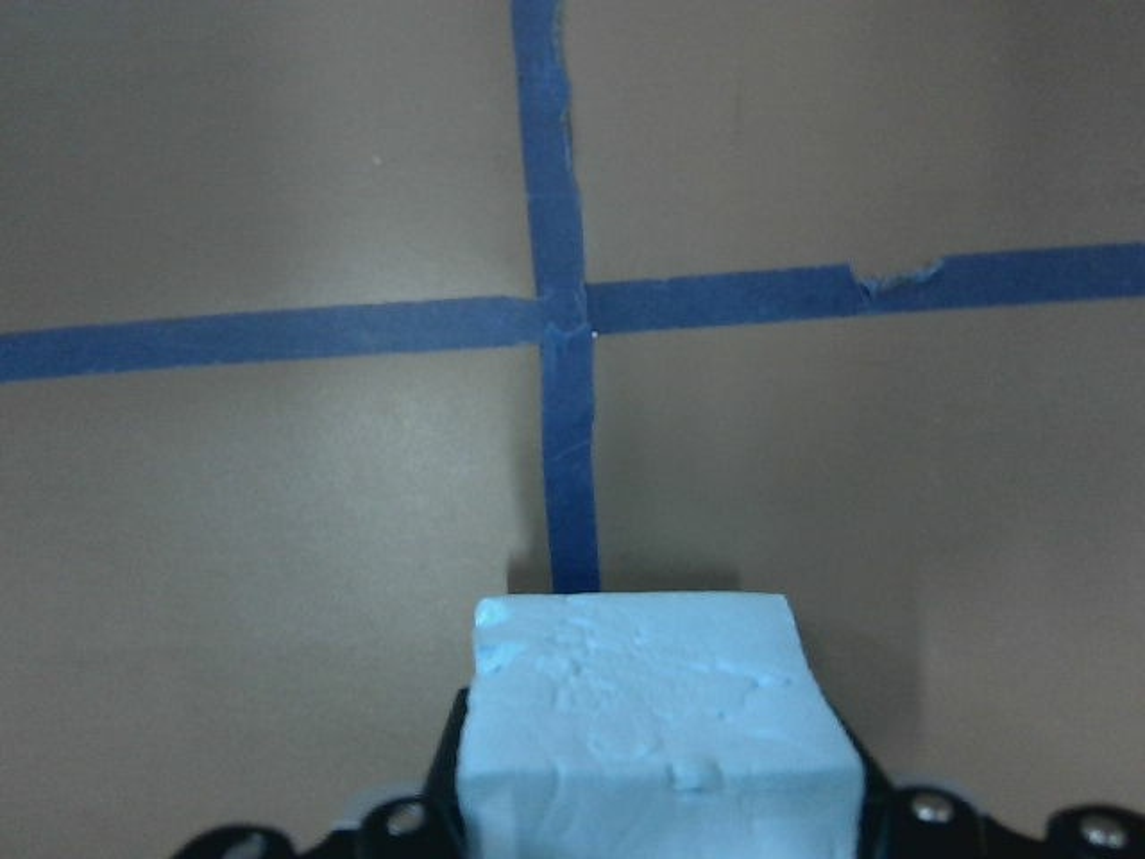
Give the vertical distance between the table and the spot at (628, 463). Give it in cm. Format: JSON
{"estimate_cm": 0.0}
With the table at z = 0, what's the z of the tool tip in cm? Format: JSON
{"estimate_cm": 1.9}
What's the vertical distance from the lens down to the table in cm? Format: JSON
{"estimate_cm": 16.0}
